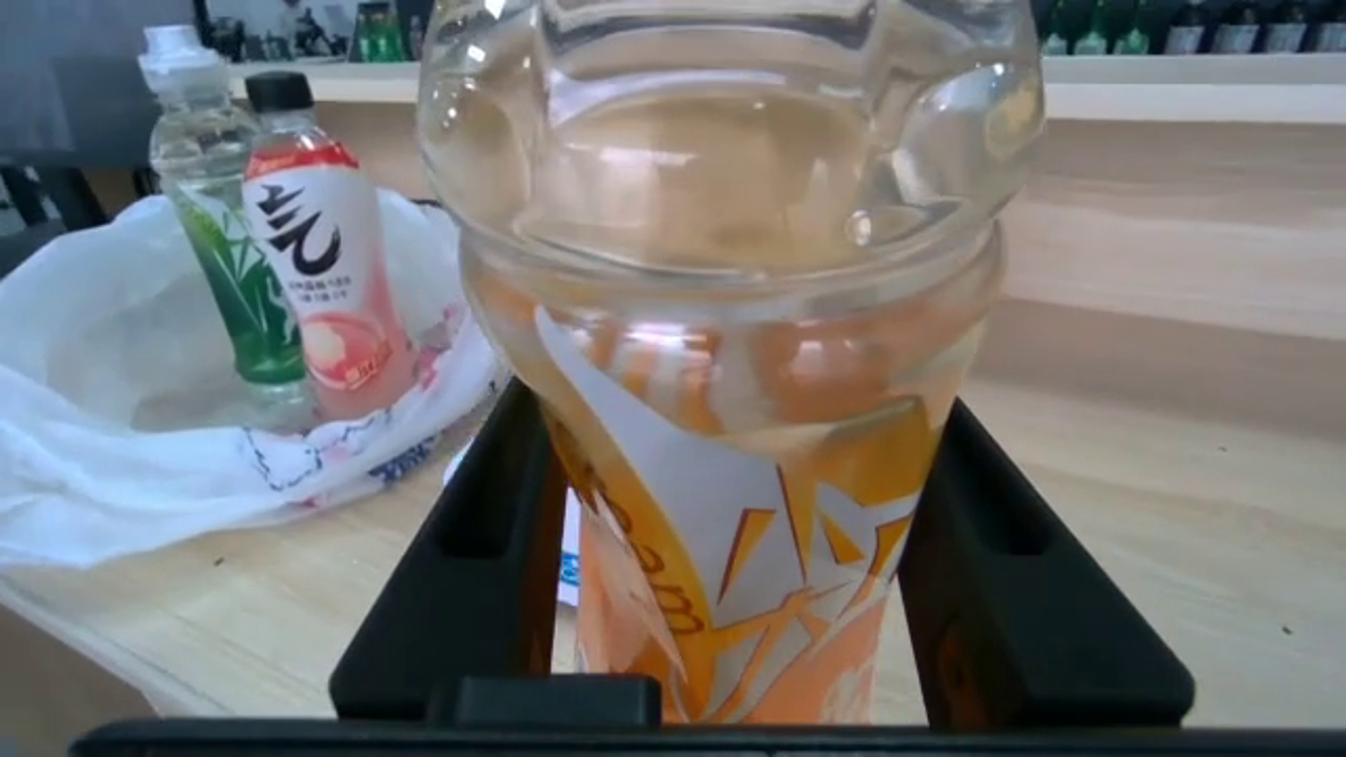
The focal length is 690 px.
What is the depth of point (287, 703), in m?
0.29
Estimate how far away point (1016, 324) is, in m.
0.52
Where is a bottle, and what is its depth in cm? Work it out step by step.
Pixel: (310, 200)
Opposite edges: (270, 260), (380, 218)
Size in pixels = √((380 - 270)² + (260 - 218)²) = 118 px
Actual size ≈ 6.4 cm
Distance = focal length · actual size / size in pixels = 690 · 6.4 / 118 = 37.4 cm
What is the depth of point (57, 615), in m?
0.33
